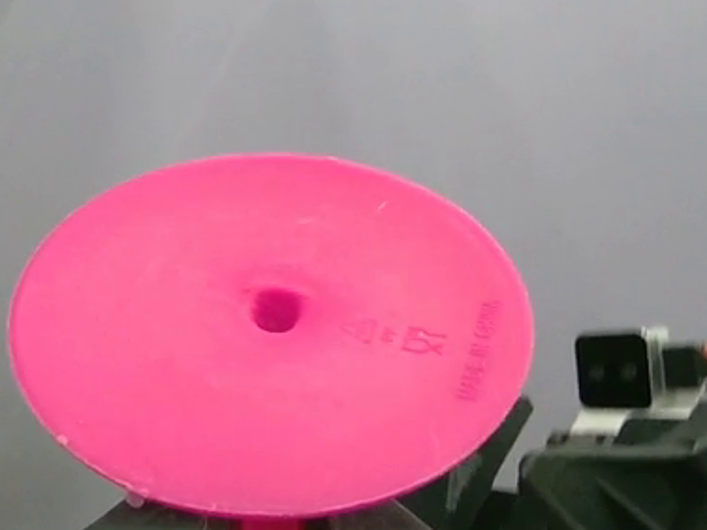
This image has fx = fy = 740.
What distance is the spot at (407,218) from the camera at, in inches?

Approx. 4.8 inches

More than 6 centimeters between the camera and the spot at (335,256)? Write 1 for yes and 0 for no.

1

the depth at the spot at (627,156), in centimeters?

Approx. 61.6 centimeters

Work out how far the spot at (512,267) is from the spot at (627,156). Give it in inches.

Approx. 21.5 inches

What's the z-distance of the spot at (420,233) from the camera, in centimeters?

Approx. 11.9 centimeters

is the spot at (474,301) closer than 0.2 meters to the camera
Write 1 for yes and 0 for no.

1

